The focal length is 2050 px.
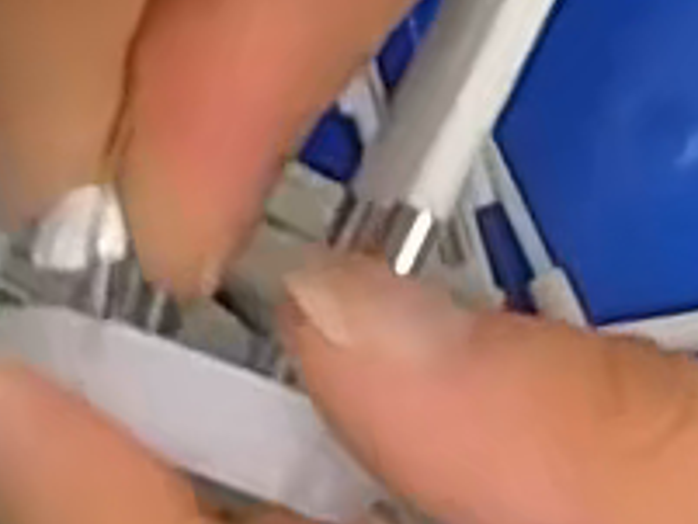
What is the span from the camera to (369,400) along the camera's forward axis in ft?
0.511

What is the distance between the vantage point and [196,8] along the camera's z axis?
170 millimetres

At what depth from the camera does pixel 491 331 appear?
0.530 feet

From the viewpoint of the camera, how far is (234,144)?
173 mm

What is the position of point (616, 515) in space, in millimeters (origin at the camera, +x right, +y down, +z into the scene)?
(20, 19, 157)

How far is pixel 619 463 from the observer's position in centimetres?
15.6

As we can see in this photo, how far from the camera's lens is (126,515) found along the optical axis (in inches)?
6.14

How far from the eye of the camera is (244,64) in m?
0.172

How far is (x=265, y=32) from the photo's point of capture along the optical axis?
6.80 inches

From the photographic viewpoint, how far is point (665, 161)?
25.8 centimetres
